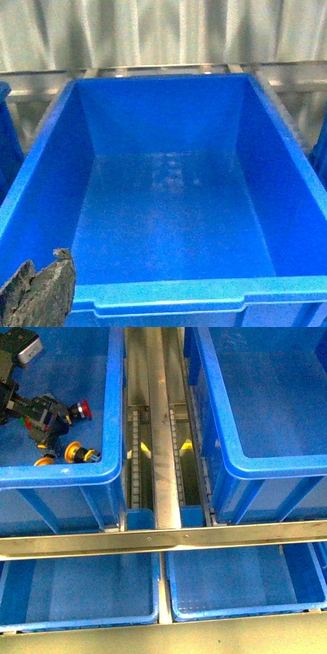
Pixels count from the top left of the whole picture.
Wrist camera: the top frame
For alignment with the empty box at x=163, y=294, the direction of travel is left.
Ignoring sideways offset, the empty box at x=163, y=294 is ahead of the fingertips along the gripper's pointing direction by 0.112 m.
